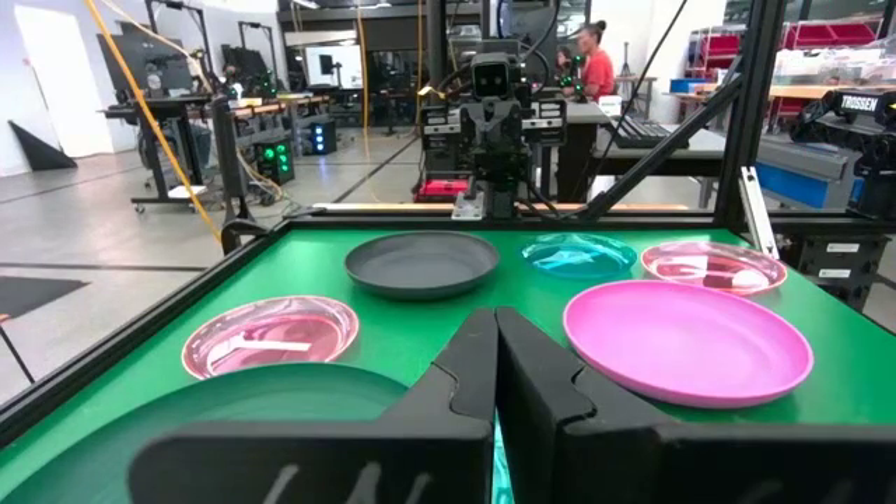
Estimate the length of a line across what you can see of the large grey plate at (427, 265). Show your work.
Physical size ≈ 18.8 cm
Edges: (349, 271), (497, 259)
Apparent size = √((497 − 349)² + (271 − 259)²) = 148 px
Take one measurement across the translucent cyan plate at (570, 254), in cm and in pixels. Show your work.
Physical size ≈ 15.0 cm
Edges: (522, 256), (636, 256)
Apparent size = 636 − 522 = 114 px
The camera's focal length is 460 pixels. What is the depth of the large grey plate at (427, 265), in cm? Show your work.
Depth = focal length × physical size ÷ apparent size = 460 × 18.8 ÷ 148 = 58.4 cm
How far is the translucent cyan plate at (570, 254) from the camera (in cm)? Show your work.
Depth = focal length × physical size ÷ apparent size = 460 × 15.0 ÷ 114 = 60.5 cm
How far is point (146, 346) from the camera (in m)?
0.441
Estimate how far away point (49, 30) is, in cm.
486.5
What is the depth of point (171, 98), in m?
3.712
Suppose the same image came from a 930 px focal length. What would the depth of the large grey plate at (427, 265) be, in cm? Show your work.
Depth = focal length × physical size ÷ apparent size = 930 × 18.8 ÷ 148 = 118.1 cm
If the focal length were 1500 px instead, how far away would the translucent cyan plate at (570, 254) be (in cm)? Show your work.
Depth = focal length × physical size ÷ apparent size = 1500 × 15.0 ÷ 114 = 197.4 cm
